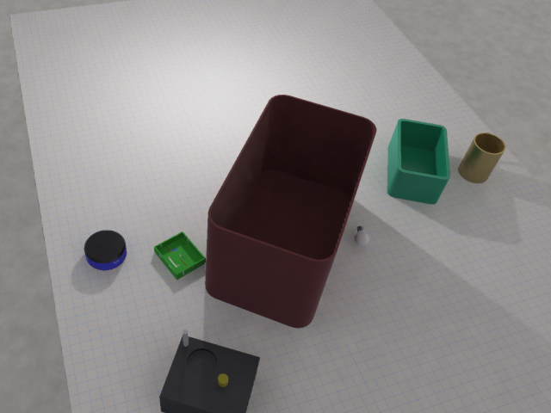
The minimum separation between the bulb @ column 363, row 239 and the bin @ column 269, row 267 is 28 mm.
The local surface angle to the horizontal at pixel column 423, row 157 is 0 deg.
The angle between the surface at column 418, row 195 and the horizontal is 90 deg.
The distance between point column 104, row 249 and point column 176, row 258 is 151 mm.
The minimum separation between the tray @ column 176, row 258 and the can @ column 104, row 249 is 58 mm.
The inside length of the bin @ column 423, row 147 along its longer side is 174 mm.
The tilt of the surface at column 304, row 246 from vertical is 90 deg.
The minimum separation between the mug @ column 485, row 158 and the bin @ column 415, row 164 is 57 mm.
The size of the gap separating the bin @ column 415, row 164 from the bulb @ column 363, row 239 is 142 mm.
